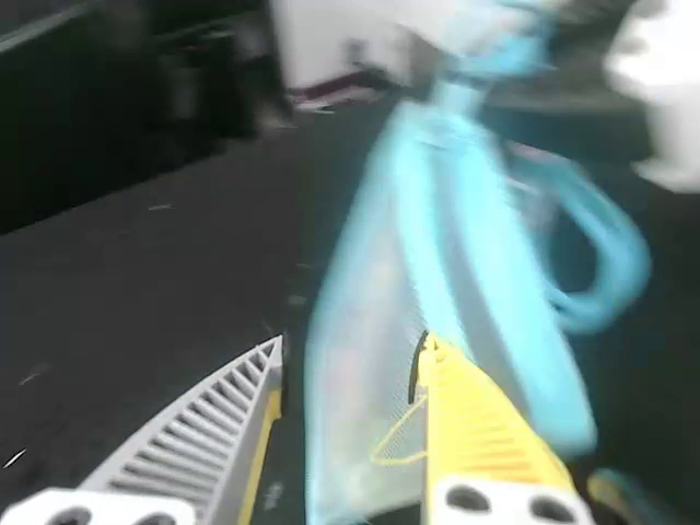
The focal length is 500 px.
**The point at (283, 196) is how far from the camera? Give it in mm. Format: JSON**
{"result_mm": 515}

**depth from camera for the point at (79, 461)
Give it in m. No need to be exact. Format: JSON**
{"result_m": 0.35}

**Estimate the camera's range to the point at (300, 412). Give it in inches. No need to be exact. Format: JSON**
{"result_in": 14}

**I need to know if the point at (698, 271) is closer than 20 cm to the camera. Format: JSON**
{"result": false}

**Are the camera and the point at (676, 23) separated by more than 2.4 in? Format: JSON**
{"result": true}

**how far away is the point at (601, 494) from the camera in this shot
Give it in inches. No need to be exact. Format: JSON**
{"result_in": 11}

